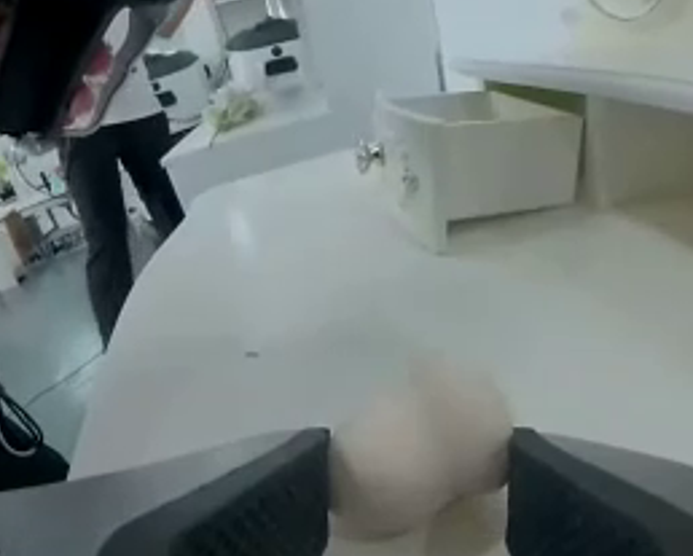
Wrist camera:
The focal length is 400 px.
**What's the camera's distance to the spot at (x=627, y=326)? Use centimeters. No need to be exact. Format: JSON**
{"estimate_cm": 15}

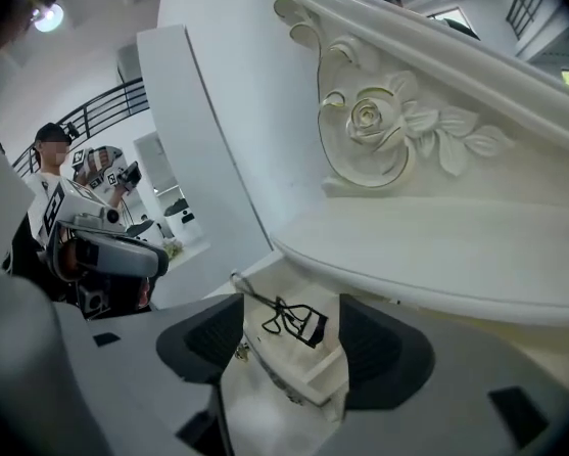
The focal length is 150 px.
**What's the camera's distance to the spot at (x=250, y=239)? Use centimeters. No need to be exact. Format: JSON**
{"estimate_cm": 72}

